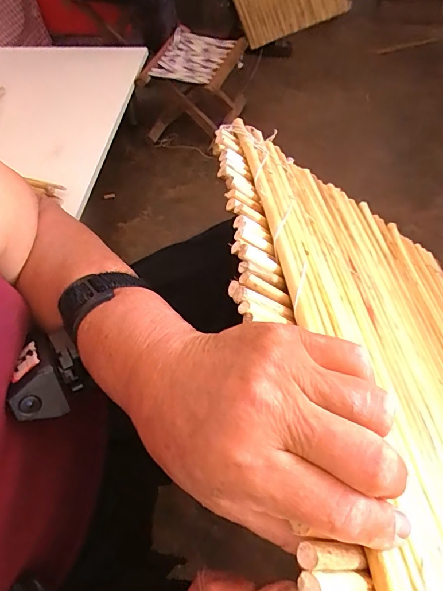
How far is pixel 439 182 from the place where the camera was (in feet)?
3.475

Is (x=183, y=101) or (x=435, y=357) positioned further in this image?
(x=183, y=101)

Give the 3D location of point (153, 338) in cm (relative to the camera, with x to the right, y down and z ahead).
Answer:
(-3.6, 2.3, 21.2)

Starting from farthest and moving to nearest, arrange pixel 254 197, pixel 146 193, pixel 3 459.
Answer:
pixel 146 193
pixel 254 197
pixel 3 459

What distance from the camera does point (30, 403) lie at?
228 mm

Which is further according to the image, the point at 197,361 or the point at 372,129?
the point at 372,129

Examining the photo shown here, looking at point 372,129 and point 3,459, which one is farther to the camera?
point 372,129

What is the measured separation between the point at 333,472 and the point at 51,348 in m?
0.182

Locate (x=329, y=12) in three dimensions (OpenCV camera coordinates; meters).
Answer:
(0.298, -0.782, 1.125)

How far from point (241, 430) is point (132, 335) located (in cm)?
9.3

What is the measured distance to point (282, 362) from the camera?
16.5cm

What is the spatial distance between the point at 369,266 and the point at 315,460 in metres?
0.260

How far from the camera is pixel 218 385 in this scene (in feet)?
0.541

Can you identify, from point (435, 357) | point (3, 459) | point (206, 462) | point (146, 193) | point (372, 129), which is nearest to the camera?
point (206, 462)

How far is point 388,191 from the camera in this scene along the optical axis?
3.725 ft

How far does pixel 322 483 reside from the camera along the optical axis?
0.145 metres

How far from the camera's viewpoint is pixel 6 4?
1416 millimetres

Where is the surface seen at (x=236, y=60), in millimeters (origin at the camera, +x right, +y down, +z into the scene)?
(41, -651, 1126)

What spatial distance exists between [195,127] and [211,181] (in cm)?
22.9

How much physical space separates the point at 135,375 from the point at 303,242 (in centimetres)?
15.9

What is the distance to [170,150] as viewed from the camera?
1.197 m

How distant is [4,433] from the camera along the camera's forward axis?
0.221 meters

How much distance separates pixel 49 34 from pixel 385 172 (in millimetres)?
1374
